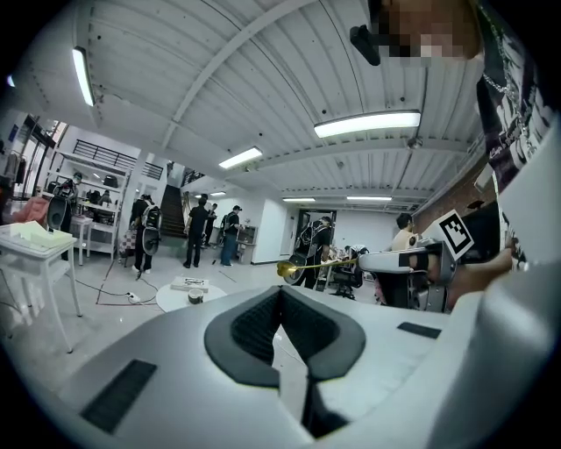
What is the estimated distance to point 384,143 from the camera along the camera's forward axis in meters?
1.562

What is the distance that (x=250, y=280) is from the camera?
303.5 centimetres

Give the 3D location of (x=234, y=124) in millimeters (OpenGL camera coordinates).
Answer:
(-776, 1733, -1943)

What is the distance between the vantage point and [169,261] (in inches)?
107.71

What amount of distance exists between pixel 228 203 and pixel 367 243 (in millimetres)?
6080

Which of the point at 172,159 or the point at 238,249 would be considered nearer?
the point at 172,159

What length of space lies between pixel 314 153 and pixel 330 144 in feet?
1.170

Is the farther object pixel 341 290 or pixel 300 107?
pixel 341 290

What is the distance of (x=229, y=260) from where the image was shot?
3694 mm

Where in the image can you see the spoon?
(286, 268)

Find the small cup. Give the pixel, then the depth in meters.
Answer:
[195,297], 0.667 meters

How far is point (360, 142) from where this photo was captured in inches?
70.99

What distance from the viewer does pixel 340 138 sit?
1.919 metres

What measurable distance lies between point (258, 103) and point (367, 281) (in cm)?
549.9

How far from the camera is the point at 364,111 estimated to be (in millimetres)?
1265

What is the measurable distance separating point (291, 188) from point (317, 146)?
2.518 m

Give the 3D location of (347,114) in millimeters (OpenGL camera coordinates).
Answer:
(950, 1497, -1400)

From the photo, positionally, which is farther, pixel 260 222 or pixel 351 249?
pixel 260 222

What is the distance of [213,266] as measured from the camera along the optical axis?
3.410m
